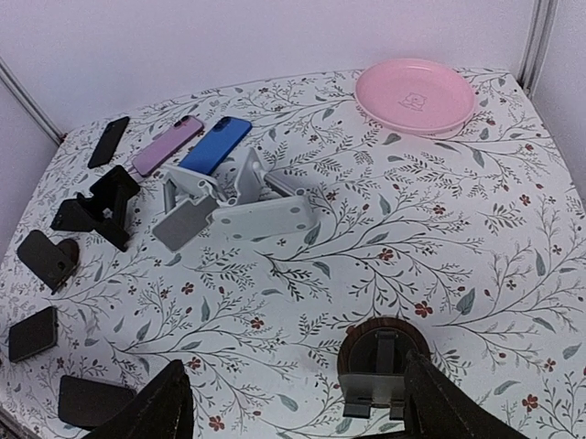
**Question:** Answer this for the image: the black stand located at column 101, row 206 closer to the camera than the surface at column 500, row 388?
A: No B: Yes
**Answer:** A: No

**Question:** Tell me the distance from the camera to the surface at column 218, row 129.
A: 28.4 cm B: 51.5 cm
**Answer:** B: 51.5 cm

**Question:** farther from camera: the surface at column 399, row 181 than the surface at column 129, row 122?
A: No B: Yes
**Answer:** A: No

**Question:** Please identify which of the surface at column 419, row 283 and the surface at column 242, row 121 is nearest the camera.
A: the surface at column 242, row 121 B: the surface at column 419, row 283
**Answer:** B: the surface at column 419, row 283

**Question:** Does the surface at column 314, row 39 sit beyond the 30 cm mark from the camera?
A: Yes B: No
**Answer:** A: Yes

